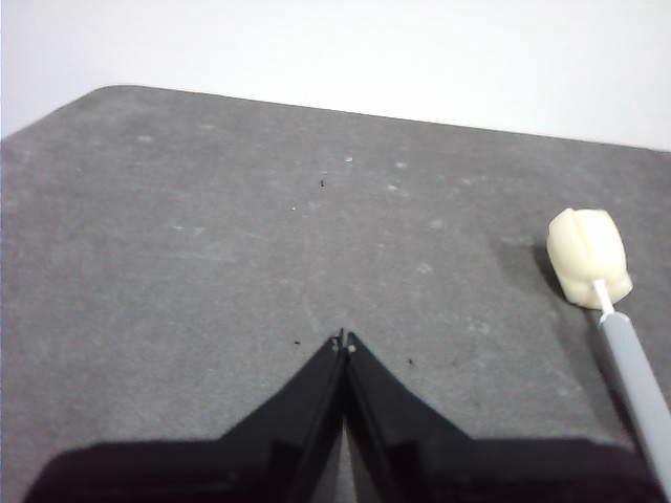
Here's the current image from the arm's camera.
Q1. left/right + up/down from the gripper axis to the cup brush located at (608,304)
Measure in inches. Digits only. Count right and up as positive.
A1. (7, -3)

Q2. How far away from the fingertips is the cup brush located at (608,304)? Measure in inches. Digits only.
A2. 11

